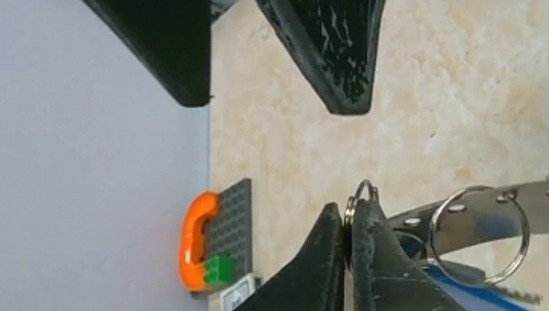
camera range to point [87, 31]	95 cm
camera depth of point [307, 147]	77 cm
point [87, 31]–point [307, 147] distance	39 cm
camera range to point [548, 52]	52 cm
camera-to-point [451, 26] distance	62 cm
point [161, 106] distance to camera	98 cm
